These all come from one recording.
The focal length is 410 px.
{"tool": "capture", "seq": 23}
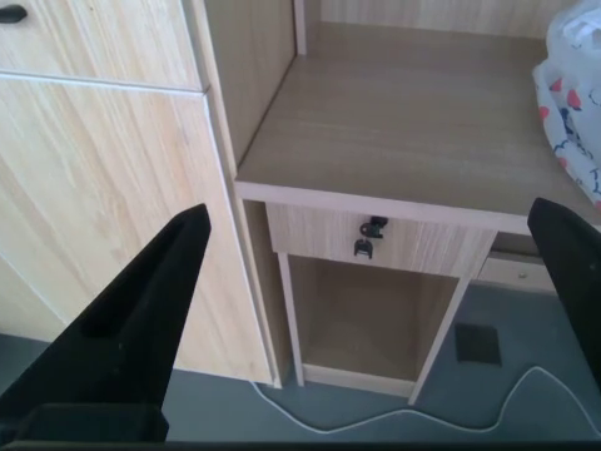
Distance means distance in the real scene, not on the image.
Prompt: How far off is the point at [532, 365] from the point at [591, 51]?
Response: Approx. 76.4 centimetres.

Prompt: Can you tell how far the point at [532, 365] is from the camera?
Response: Approx. 98.4 centimetres.

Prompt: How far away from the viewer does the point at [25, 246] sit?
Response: Approx. 68.5 centimetres.

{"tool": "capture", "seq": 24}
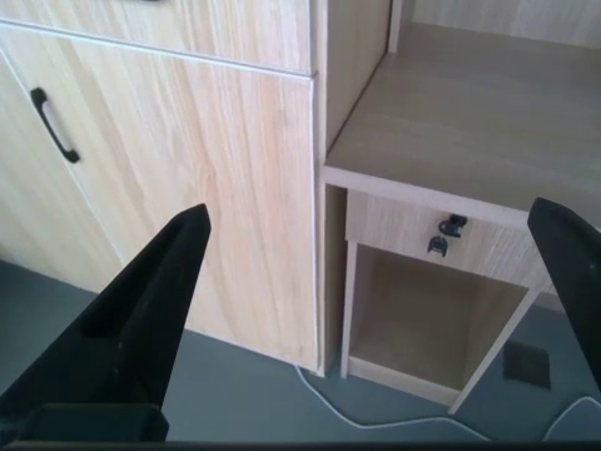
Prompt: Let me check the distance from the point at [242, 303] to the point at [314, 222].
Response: Approx. 32.0 centimetres.

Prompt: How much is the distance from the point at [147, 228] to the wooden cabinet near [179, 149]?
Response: Approx. 23.0 centimetres.

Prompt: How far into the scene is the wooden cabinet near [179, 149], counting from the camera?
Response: Approx. 56.9 centimetres.

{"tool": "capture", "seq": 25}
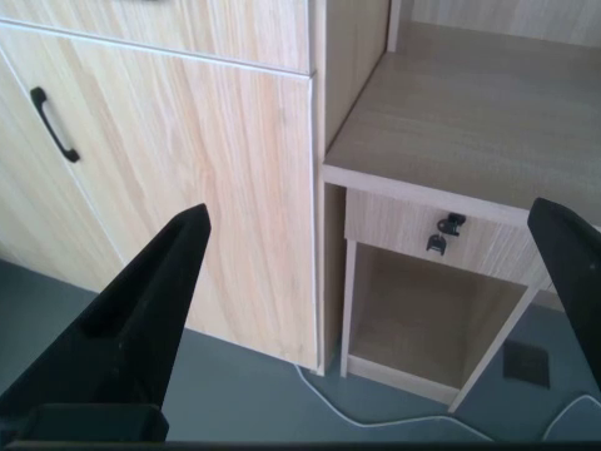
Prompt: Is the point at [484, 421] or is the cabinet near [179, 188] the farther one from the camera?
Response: The point at [484, 421].

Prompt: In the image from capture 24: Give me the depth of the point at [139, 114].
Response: Approx. 55.1 centimetres.

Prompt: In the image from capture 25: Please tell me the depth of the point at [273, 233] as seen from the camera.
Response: Approx. 62.9 centimetres.

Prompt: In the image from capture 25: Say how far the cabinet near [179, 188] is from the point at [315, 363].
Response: Approx. 51.0 centimetres.

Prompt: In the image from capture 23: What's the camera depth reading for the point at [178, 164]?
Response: Approx. 48.5 centimetres.

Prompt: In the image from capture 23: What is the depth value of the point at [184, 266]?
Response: Approx. 11.2 centimetres.

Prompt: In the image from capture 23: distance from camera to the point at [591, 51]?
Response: Approx. 53.1 centimetres.

